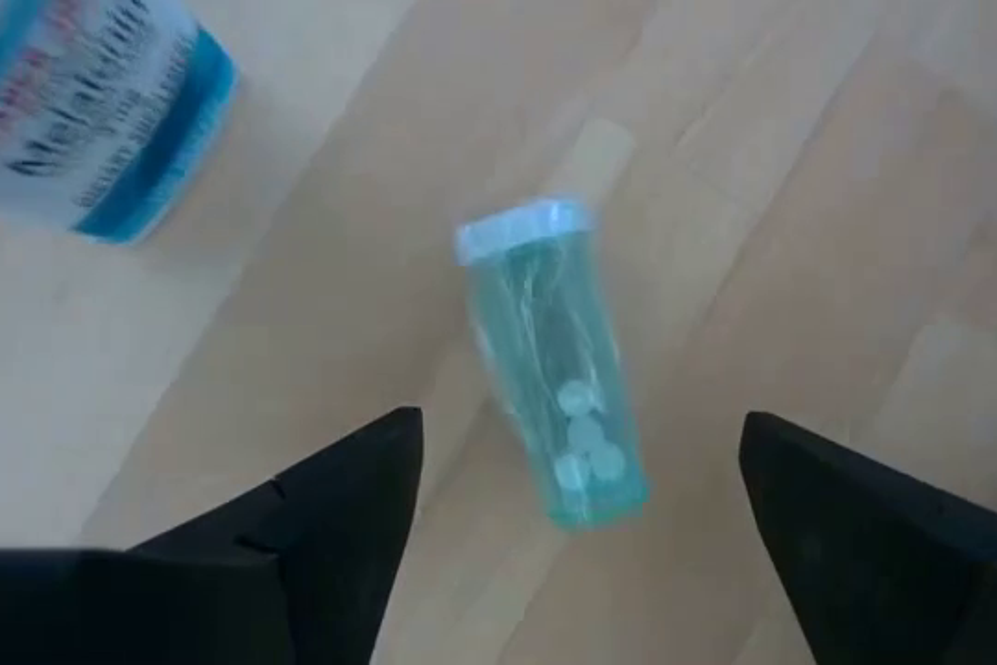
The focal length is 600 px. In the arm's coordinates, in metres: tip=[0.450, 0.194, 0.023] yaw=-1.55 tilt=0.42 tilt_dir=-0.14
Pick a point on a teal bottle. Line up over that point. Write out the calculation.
Teal bottle: at (549, 361)
Spot straight below the gripper: (570, 433)
Error right in the picture: about -0.005 m
Error up in the picture: about 0.015 m
Picture right, in the arm's axes = (cos(yaw), sin(yaw)) = (cos(-1.55), sin(-1.55)) = (0.021, -1.000)
Picture up, in the arm's axes = (-sin(yaw), cos(yaw)) = (1.000, 0.021)
Move = error right * picture right + error up * picture up = -0.005 * (0.021, -1.000) + 0.015 * (1.000, 0.021) = (0.015, 0.005) m
Goal = tip + move = (0.450, 0.194) + (0.015, 0.005) = (0.465, 0.199) m
Length of the move = sqrt(0.015^2 + 0.005^2) = 0.016 m
Lined up before the move (within 0.02 m)? 0.016 < 0.02, so yes
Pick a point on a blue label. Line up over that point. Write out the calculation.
Blue label: at (72, 111)
Spot straight below the gripper: (570, 433)
Error right in the picture: about -0.081 m
Error up in the picture: about 0.052 m
Picture right, in the arm's axes = (cos(yaw), sin(yaw)) = (cos(-1.55), sin(-1.55)) = (0.021, -1.000)
Picture up, in the arm's axes = (-sin(yaw), cos(yaw)) = (1.000, 0.021)
Move = error right * picture right + error up * picture up = -0.081 * (0.021, -1.000) + 0.052 * (1.000, 0.021) = (0.050, 0.082) m
Goal = tip + move = (0.450, 0.194) + (0.050, 0.082) = (0.500, 0.276) m
Length of the move = sqrt(0.050^2 + 0.082^2) = 0.096 m
Lined up before the move (within 0.02 m)? 0.096 >= 0.02, so no
